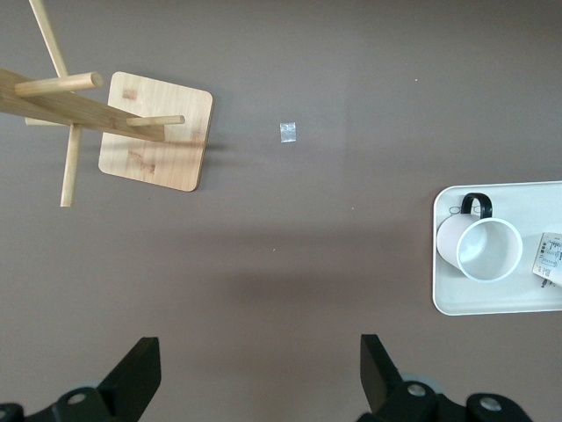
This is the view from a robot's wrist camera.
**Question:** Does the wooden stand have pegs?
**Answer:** Yes, it does.

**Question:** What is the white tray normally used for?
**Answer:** Holding or carrying items

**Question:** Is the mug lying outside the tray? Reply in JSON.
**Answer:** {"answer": "no"}

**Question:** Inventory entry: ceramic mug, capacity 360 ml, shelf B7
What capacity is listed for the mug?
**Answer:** 360 ml

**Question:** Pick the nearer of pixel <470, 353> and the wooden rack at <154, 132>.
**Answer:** the wooden rack at <154, 132>

